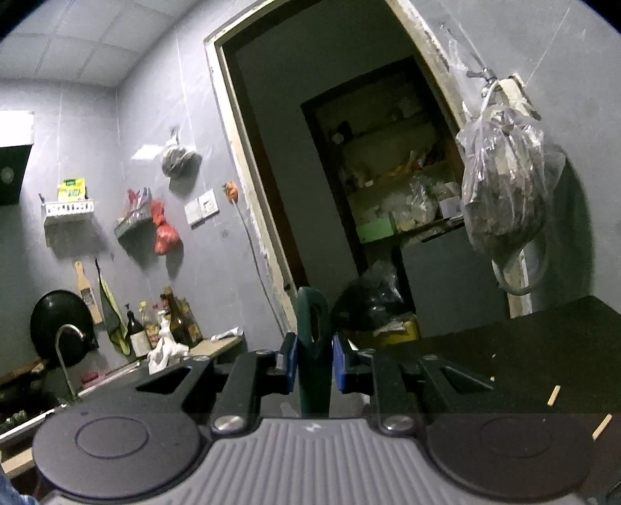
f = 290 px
**Question:** Q: distance between the doorway @ [349, 194] and the dark table @ [524, 361]?
**Answer:** around 184.5 cm

**Question:** Can you tell how far the point at [221, 191] is from the camera?
**Answer:** around 97.2 cm

**Question:** I'd like the distance from the camera to the hanging bag @ [505, 187].
**Answer:** around 37.9 cm

**Question:** Is the doorway @ [349, 194] or the dark table @ [524, 361] the nearer one?
**Answer:** the dark table

**Question:** What is the depth value of the point at [318, 67]?
**Answer:** around 181.3 cm

